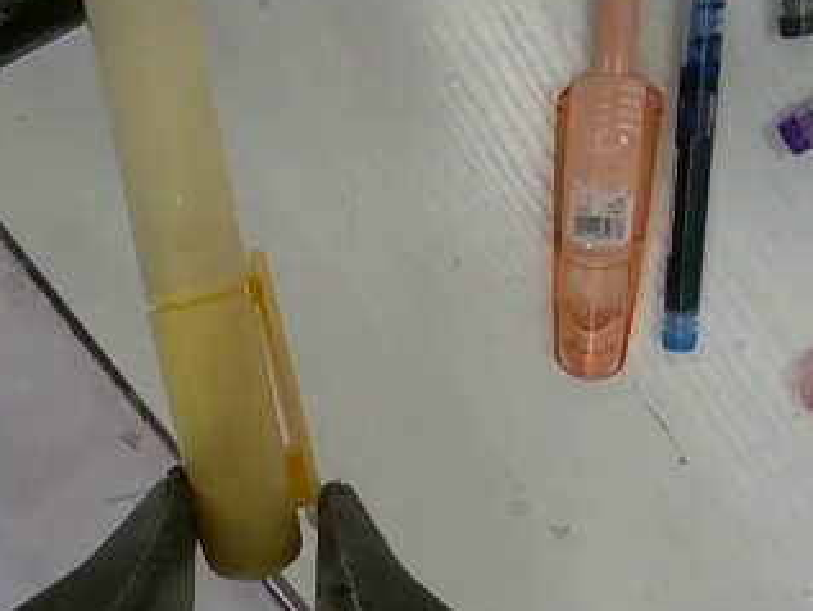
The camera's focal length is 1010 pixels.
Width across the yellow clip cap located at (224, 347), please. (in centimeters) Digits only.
1.7
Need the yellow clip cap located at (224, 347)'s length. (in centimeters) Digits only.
3.9
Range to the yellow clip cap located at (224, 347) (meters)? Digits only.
0.132
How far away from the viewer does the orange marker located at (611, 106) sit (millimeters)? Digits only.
257
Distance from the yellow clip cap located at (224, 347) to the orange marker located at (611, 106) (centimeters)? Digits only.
16.7
